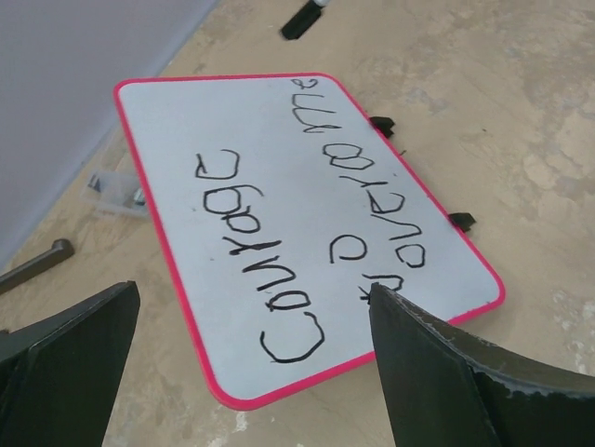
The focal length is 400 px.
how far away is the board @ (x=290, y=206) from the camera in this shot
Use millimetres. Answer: Depth: 360 millimetres.
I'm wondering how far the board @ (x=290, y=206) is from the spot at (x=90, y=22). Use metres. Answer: I get 0.474 metres.
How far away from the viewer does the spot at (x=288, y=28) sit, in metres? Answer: About 0.636 metres.
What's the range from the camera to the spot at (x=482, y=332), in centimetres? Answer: The spot at (x=482, y=332) sits about 38.2 centimetres away.
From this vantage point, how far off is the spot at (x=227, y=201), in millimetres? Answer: The depth is 342 millimetres.
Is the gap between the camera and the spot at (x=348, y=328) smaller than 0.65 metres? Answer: yes
